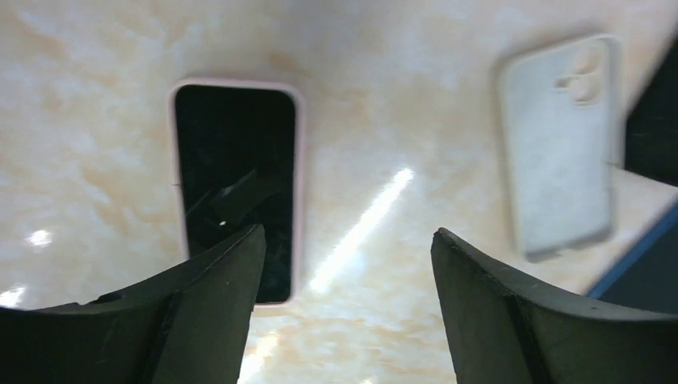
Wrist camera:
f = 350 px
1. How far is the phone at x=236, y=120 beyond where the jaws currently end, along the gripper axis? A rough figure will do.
8 centimeters
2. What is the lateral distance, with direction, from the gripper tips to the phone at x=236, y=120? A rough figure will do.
6 centimeters to the left
